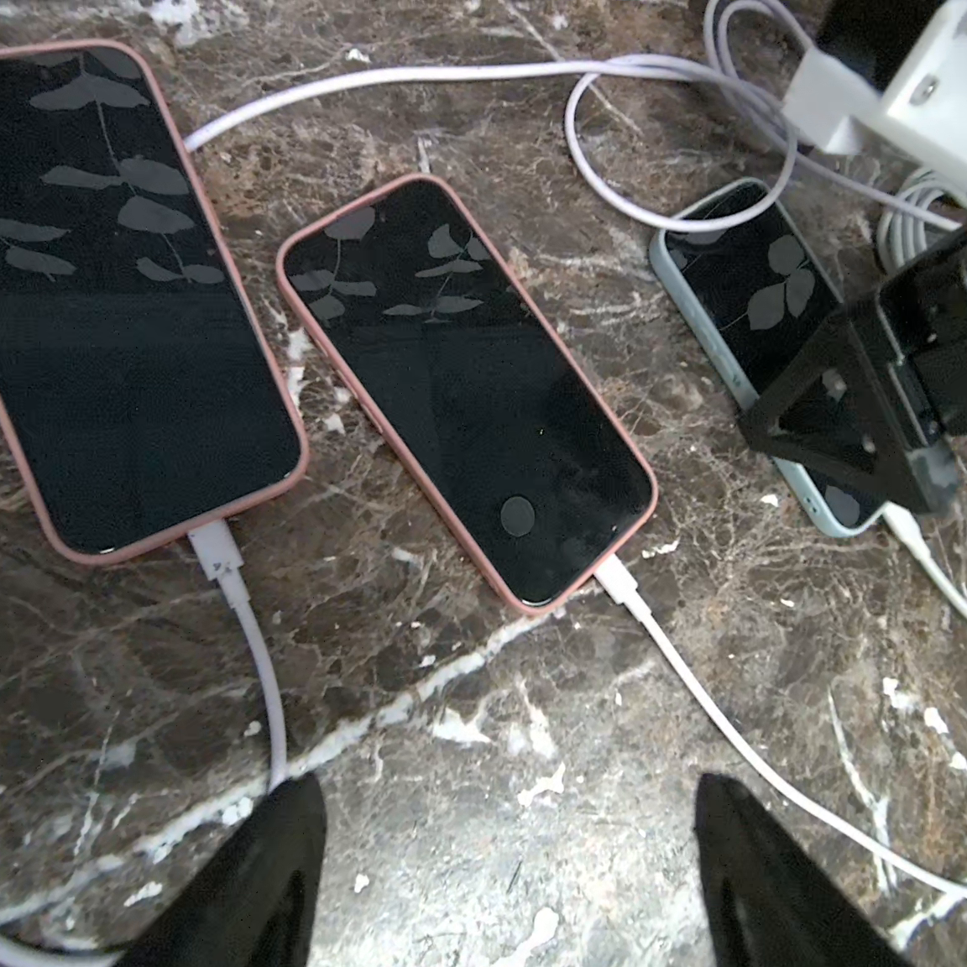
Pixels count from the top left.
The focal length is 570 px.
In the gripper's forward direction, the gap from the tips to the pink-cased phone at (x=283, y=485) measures 3.8 inches.
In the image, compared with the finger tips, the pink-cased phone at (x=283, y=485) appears higher.
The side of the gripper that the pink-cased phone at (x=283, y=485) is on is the left.
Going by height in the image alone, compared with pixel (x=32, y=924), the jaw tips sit higher.
